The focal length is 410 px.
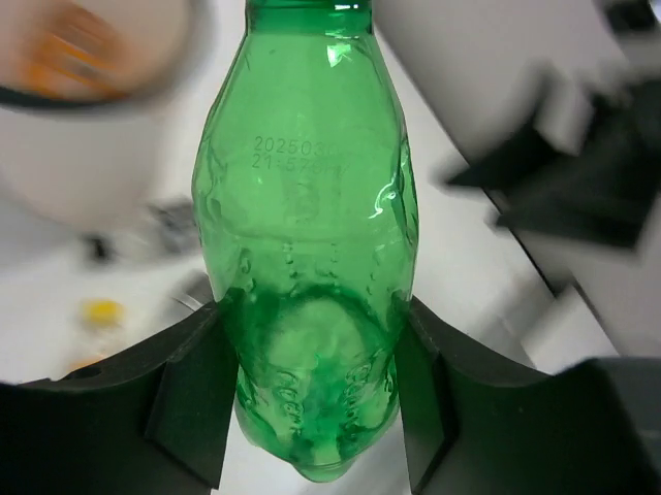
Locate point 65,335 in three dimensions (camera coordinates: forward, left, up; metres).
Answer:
(0.396, 0.266, -0.082)

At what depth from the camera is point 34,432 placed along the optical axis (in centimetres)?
3.1

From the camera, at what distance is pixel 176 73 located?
11.96 inches

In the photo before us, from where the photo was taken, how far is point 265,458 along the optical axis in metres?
0.065

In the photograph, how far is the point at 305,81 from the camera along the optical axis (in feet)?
0.283

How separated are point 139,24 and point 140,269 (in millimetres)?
243

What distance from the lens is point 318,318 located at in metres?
0.096

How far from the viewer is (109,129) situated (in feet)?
0.875

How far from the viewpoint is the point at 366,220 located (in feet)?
0.322

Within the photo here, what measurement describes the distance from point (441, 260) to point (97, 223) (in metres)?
0.472

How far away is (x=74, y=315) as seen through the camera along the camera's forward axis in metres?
0.405

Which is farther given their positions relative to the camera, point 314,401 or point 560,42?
point 560,42

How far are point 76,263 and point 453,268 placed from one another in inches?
20.15

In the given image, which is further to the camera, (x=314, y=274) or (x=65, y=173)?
(x=65, y=173)

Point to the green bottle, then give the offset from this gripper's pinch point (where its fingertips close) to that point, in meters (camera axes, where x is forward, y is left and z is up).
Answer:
[308, 197], offset (-0.057, 0.000, 0.029)

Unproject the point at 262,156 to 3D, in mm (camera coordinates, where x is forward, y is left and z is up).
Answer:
(90, 16, 22)

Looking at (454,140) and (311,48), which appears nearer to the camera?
(311,48)

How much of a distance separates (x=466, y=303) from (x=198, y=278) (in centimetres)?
40.0
